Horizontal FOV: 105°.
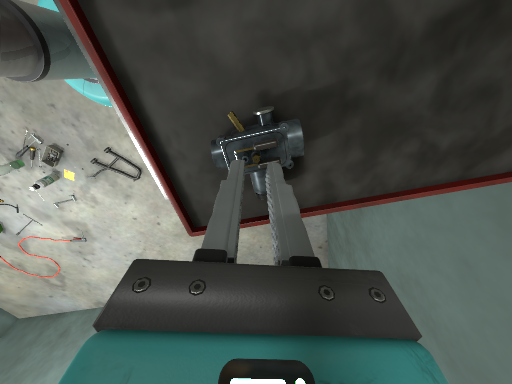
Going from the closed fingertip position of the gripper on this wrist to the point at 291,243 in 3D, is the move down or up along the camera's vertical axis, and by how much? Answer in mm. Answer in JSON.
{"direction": "down", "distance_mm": 41}

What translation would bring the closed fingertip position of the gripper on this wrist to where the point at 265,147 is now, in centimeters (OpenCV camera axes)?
(0.9, -2.2, 1.3)

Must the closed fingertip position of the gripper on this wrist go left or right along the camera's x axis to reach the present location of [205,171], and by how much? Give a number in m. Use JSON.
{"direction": "left", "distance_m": 0.064}

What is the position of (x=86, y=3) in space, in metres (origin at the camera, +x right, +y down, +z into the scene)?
(-0.143, -0.159, 0.165)

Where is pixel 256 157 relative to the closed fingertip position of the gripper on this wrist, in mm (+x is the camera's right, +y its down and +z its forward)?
(1, -13, 15)

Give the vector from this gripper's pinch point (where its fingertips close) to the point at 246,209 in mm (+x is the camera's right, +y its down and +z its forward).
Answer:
(-13, 44, 114)

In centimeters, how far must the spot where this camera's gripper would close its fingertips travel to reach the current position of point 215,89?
10.1

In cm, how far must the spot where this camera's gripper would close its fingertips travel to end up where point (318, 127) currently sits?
10.4

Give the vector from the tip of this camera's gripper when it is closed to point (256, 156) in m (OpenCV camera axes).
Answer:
(0.001, -0.014, 0.014)

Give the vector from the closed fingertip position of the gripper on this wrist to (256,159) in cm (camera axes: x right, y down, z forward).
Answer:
(0.1, -1.2, 1.8)

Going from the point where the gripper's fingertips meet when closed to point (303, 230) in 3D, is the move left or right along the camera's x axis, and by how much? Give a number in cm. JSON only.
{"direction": "right", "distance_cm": 2.3}

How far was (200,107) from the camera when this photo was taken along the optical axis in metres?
0.209

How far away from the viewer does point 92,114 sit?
111.4cm

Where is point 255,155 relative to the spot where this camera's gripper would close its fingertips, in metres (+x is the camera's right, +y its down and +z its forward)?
(0.000, -0.015, 0.014)

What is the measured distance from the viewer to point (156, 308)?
0.161ft

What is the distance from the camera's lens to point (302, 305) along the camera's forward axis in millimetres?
53

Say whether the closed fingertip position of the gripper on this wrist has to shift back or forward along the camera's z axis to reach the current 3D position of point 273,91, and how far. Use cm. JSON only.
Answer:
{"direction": "forward", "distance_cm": 3.4}
